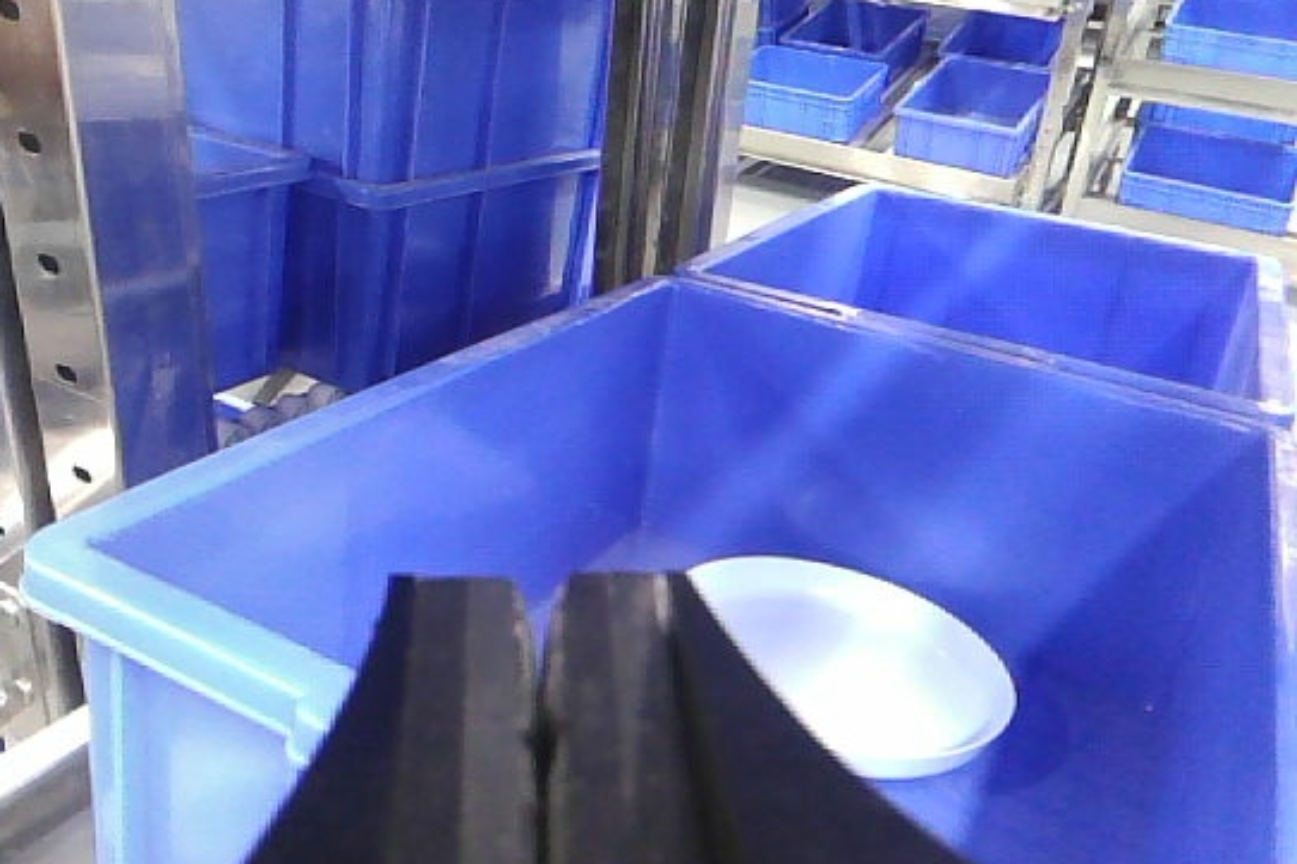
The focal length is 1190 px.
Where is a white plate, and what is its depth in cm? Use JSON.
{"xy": [872, 678], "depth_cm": 57.7}
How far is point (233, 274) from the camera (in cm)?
82.1
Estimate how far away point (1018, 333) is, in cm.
104.1
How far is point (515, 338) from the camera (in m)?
0.580
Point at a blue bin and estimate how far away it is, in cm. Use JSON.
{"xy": [317, 659], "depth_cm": 31.7}
